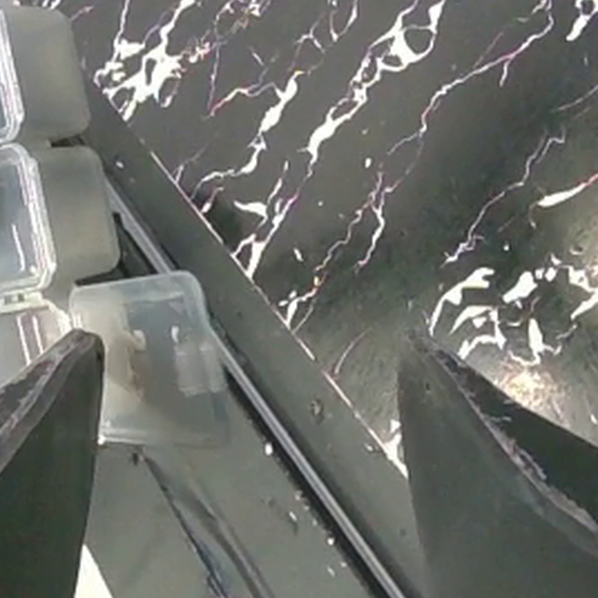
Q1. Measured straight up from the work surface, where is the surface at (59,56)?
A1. Its height is 0.228 meters.

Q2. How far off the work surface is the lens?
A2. It's 0.327 meters up.

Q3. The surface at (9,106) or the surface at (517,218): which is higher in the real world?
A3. It's the surface at (9,106).

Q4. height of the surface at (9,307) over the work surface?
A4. It's 0.224 meters up.

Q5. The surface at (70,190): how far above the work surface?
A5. It's 0.223 meters up.

